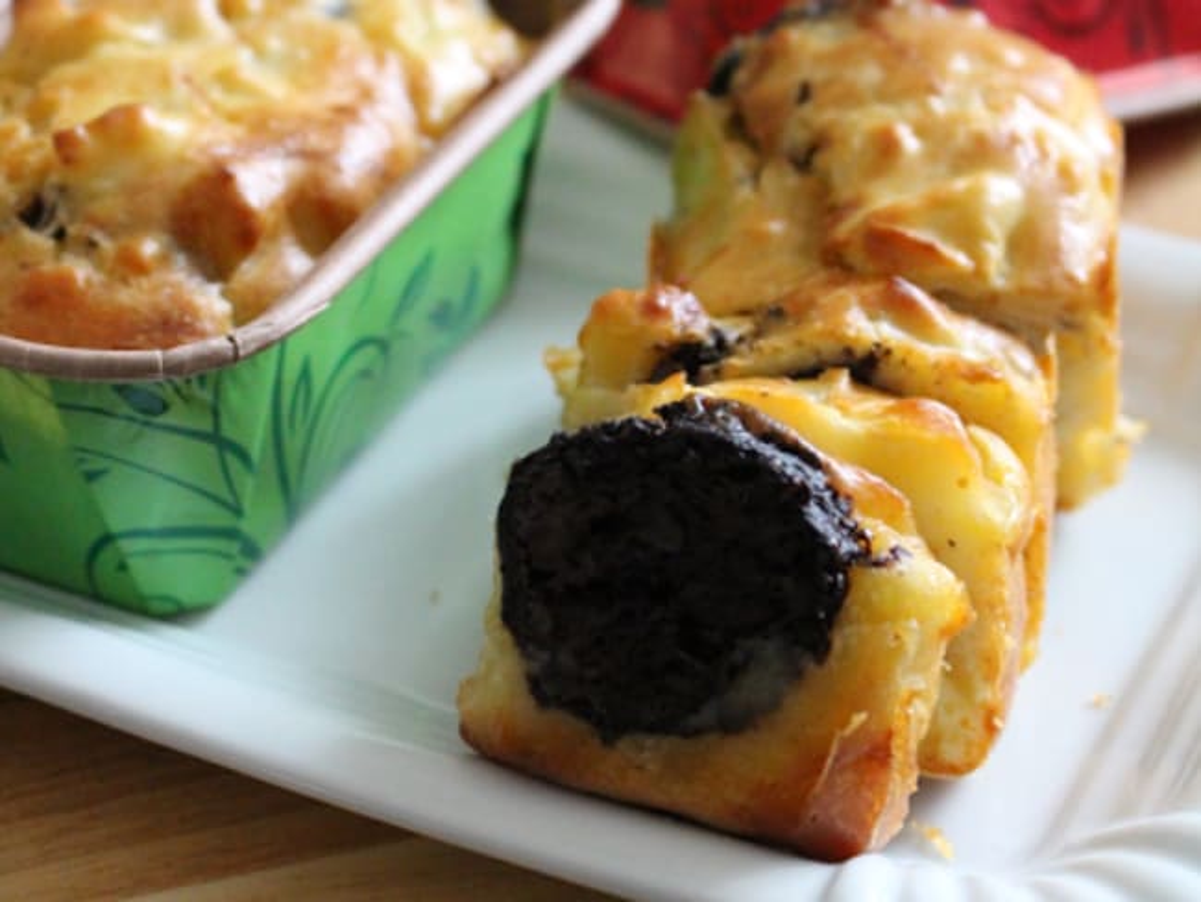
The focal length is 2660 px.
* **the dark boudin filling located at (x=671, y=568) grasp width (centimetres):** 3.6
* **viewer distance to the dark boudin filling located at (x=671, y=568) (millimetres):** 264
